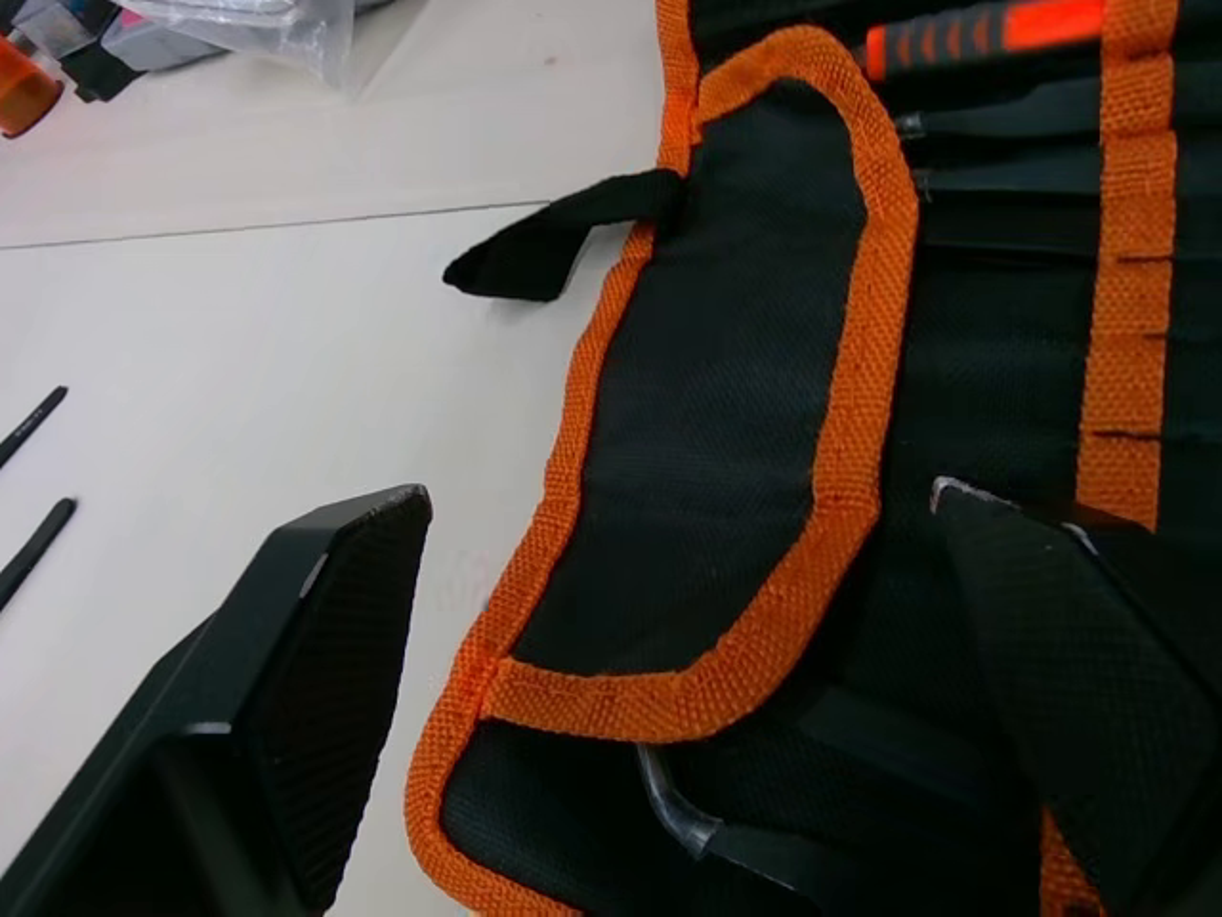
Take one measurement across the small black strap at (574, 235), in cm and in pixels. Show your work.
Actual size ≈ 5.7 cm
Endpoints: (476, 295), (679, 173)
Size in the image = √((679 - 476)² + (295 - 173)²) = 237 px
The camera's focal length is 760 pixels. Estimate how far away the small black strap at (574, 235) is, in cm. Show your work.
Depth = focal length · actual size / size in the image = 760 · 5.7 / 237 = 18.3 cm
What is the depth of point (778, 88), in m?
0.165
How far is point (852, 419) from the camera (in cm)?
12.7
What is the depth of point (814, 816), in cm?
10.2
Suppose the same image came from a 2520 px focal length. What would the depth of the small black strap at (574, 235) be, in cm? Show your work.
Depth = focal length · actual size / size in the image = 2520 · 5.7 / 237 = 60.6 cm
